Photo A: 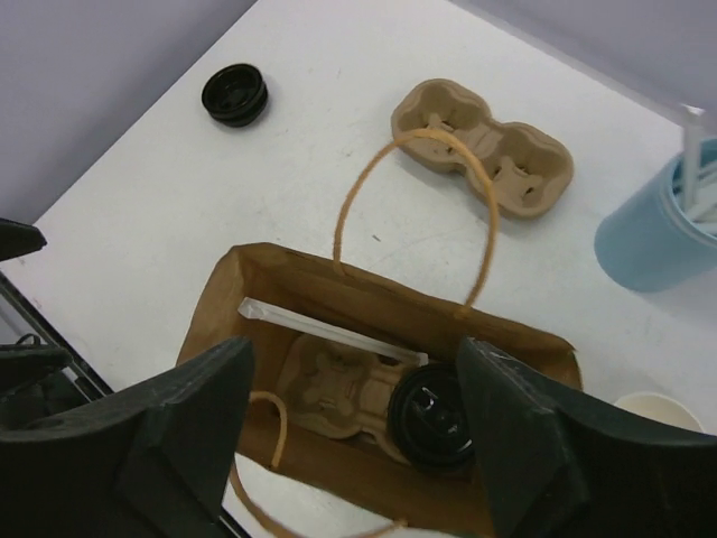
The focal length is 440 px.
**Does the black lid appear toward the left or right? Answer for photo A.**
Left

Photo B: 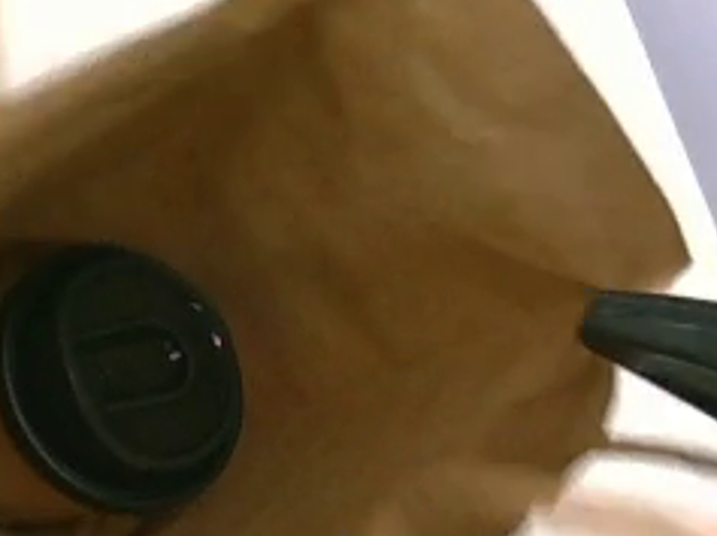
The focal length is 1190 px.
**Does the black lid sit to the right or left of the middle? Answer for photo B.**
Left

